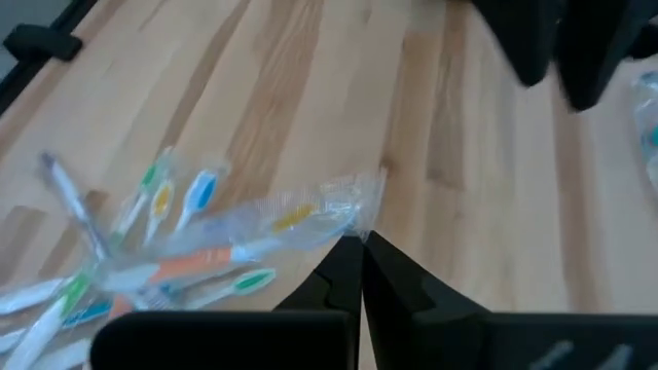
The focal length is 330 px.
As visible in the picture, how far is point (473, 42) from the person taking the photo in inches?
15.40

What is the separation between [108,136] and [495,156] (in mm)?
354

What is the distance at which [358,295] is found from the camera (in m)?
0.066

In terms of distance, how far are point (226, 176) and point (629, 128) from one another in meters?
0.429

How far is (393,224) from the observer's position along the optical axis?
283mm

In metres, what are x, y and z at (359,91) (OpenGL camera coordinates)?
(0.030, 0.095, -0.338)

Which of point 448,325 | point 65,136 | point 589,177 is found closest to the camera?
point 448,325

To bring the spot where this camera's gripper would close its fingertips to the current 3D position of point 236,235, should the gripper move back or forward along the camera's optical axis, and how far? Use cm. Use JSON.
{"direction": "forward", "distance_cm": 14.8}

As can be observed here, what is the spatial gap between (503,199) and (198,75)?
0.311 metres

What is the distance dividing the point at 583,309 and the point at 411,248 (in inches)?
5.95

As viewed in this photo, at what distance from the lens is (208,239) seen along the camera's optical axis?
0.806 ft

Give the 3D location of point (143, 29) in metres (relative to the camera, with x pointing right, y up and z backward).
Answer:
(-0.189, 0.159, -0.336)

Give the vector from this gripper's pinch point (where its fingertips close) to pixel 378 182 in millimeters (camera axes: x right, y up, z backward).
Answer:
(33, 22, -189)

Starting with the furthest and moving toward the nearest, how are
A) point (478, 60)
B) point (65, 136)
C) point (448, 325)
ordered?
1. point (478, 60)
2. point (65, 136)
3. point (448, 325)

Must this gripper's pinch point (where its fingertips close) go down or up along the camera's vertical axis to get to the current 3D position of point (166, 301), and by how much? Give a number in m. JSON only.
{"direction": "down", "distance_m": 0.063}

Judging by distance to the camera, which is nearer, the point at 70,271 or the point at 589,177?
the point at 70,271

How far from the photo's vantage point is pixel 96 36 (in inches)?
12.76

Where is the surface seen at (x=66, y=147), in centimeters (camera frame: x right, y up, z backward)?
(-21.8, 3.2, -27.4)

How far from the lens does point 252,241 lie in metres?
0.260

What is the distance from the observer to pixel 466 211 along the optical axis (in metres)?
0.298

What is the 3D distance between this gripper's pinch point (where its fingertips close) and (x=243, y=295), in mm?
165

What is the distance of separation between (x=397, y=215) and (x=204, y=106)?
20.1cm

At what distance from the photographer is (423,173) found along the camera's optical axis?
30.9 cm

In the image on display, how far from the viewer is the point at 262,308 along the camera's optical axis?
24.3 cm

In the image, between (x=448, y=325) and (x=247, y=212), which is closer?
(x=448, y=325)

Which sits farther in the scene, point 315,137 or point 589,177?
point 589,177

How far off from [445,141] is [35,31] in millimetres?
399
